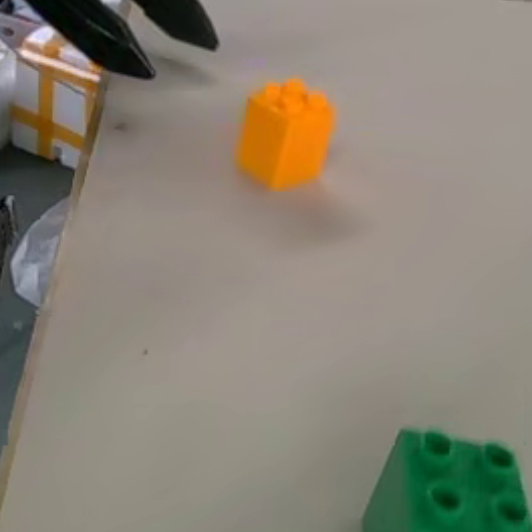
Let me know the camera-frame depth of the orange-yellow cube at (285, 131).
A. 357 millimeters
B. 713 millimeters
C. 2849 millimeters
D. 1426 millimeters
A
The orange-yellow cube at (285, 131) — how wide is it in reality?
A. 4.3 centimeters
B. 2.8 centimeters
A
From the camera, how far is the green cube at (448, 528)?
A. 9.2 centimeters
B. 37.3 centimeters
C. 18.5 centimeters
C
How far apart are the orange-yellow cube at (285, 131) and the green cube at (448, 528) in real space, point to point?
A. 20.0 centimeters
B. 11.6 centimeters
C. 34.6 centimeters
A
